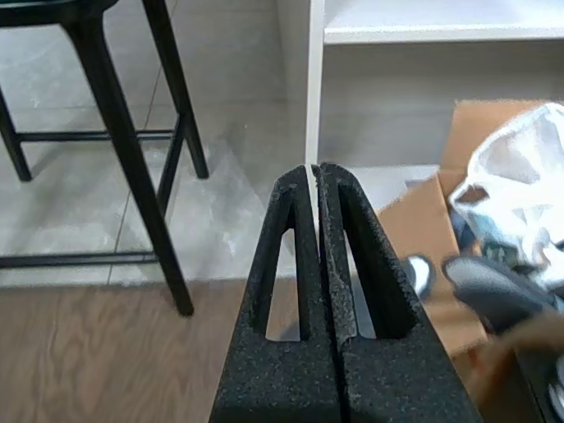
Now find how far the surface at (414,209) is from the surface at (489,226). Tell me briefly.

Estimated: 121 mm.

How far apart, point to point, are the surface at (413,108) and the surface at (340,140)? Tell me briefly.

Around 185 mm, point to point.

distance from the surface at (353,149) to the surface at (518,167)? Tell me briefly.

365 mm

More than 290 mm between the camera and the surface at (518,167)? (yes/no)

yes

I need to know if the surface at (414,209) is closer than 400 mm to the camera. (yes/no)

no

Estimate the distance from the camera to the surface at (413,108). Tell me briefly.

1112 mm, roughly.

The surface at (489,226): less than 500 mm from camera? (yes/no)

no

